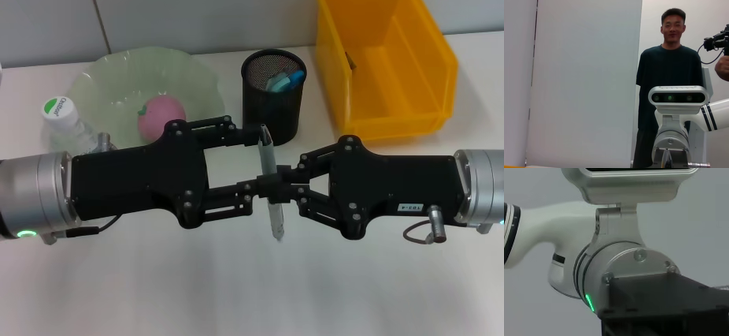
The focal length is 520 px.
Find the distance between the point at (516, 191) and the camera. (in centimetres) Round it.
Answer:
77
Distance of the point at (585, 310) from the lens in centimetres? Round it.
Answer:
82
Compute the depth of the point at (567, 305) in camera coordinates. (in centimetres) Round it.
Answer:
81
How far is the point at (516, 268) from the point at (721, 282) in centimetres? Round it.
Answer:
32
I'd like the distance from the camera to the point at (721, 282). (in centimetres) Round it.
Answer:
84
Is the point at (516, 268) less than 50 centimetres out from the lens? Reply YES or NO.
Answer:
NO
